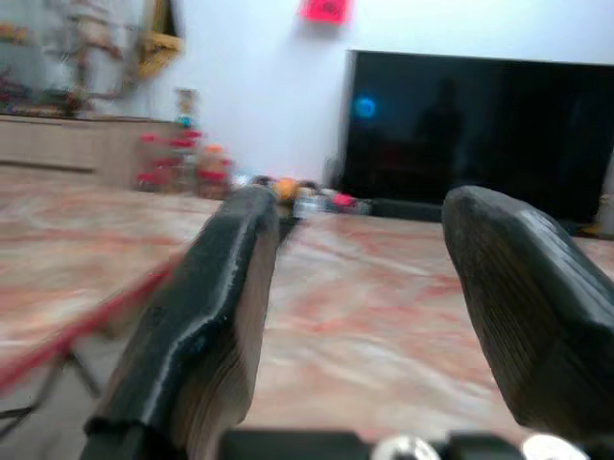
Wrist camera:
Of pixel (108, 263) and pixel (414, 397), the camera is closer to pixel (414, 397).
In camera coordinates, pixel (332, 402) has a depth of 309 millimeters.
The straight-line distance between pixel (381, 282) and pixel (414, 397) is 246 millimeters.
